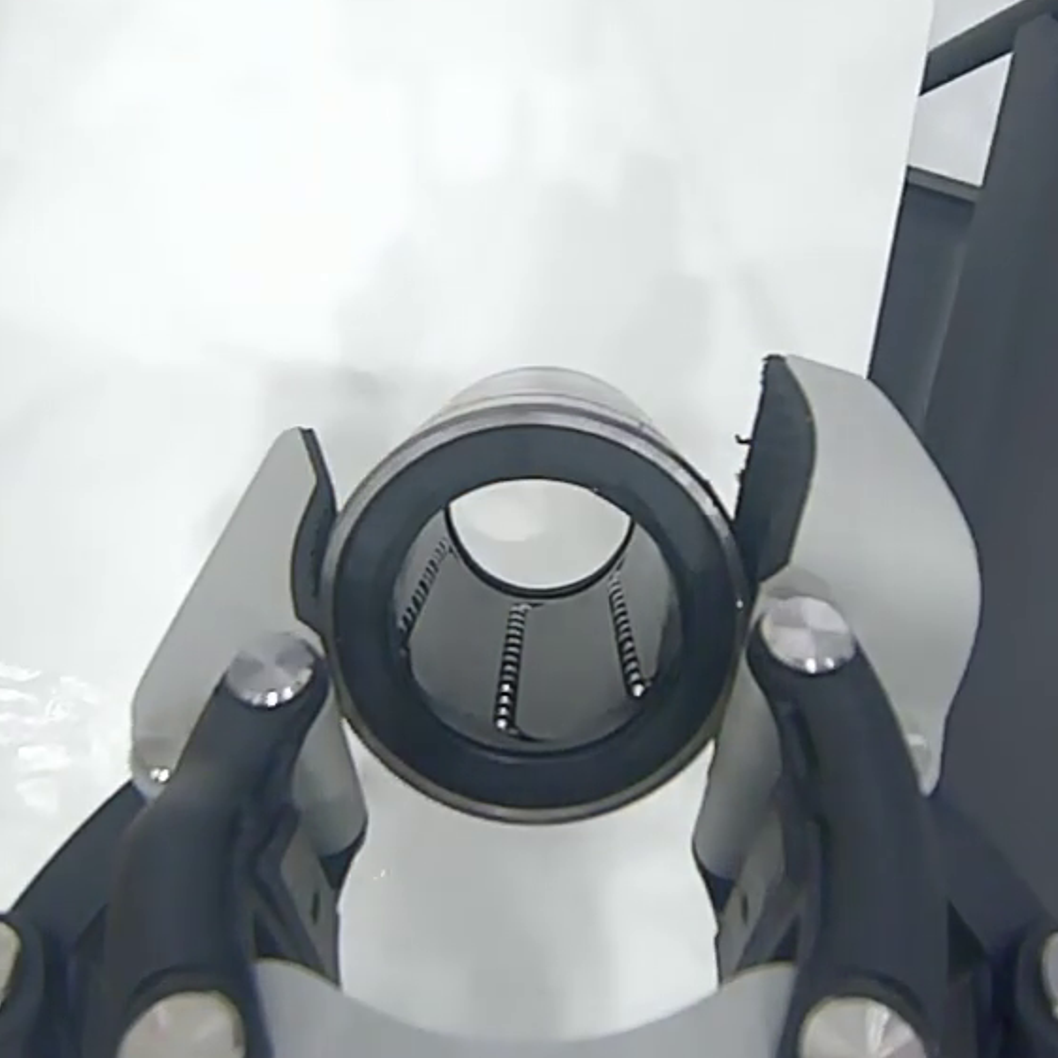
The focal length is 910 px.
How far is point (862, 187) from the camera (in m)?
0.253
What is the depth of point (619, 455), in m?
0.100
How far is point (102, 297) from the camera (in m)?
0.221
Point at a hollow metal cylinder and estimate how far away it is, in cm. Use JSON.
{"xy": [570, 611], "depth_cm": 14.2}
